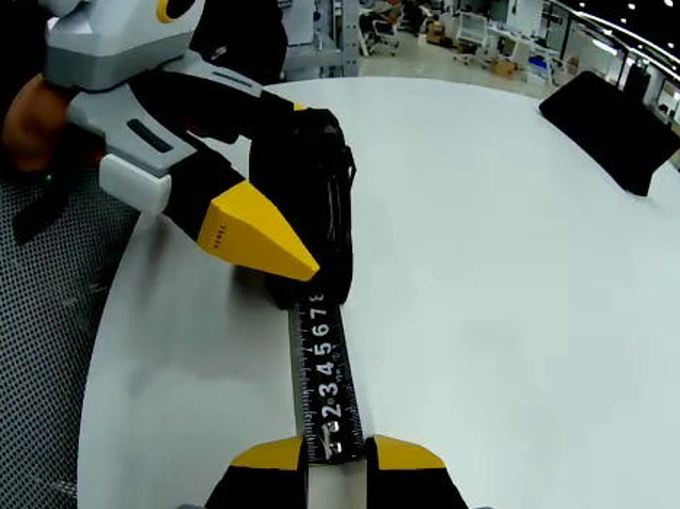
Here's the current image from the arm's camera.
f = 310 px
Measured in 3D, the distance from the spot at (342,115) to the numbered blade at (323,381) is 308 millimeters.
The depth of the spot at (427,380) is 137 millimeters.
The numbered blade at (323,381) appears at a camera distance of 129 millimeters.
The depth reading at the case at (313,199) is 141 millimeters.
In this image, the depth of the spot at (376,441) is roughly 93 millimeters.
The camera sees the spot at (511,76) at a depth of 2959 millimeters.
